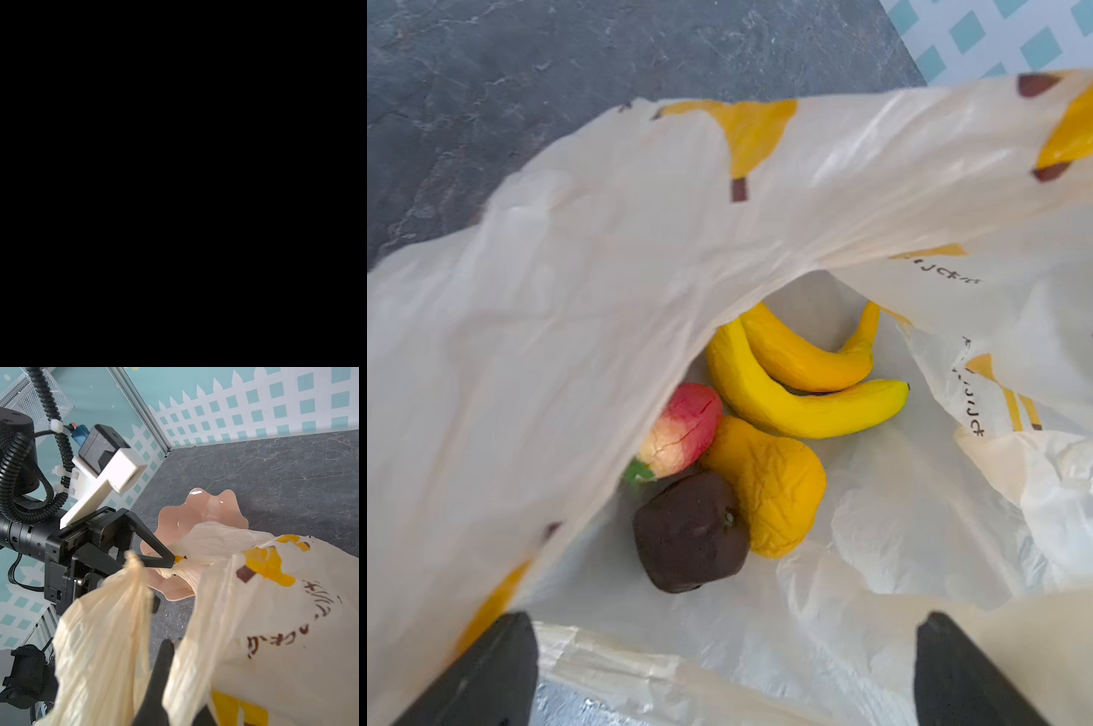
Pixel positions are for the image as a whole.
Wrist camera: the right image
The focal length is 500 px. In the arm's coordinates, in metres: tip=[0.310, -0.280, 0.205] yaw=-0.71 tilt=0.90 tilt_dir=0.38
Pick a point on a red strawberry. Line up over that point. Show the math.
Red strawberry: at (686, 430)
Spot straight below the gripper: (523, 574)
Error right in the picture ~ 0.066 m
Error up in the picture ~ 0.066 m
Picture right, in the arm's axes = (cos(yaw), sin(yaw)) = (cos(-0.71), sin(-0.71)) = (0.758, -0.652)
Picture up, in the arm's axes = (-sin(yaw), cos(yaw)) = (0.652, 0.758)
Move = error right * picture right + error up * picture up = 0.066 * (0.758, -0.652) + 0.066 * (0.652, 0.758) = (0.093, 0.007) m
Goal = tip + move = (0.310, -0.280) + (0.093, 0.007) = (0.403, -0.273) m
Length of the move = sqrt(0.093**2 + 0.007**2) = 0.093 m
Lined up before the move (within 0.02 m)? 0.093 >= 0.02, so no
